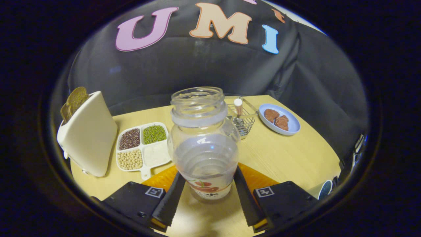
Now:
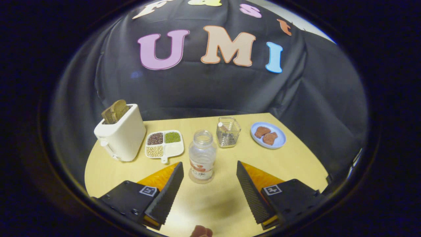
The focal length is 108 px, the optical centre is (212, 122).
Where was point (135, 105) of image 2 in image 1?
[98, 92]
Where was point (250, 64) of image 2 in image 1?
[246, 42]
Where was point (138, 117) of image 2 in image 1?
[103, 109]
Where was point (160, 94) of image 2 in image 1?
[137, 79]
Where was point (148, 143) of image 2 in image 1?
[120, 146]
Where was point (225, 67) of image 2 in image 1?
[219, 44]
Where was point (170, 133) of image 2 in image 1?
[150, 128]
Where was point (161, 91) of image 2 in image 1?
[138, 74]
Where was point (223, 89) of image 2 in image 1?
[216, 67]
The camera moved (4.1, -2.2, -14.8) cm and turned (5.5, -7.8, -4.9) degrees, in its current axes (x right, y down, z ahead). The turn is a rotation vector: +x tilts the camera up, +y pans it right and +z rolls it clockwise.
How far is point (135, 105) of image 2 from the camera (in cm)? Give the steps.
In image 1: (98, 92)
Lens distortion: too large to triangulate
Depth by eye ≈ 34.2 cm
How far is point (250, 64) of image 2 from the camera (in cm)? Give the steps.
In image 1: (246, 42)
Lens distortion: too large to triangulate
Depth by eye ≈ 58.1 cm
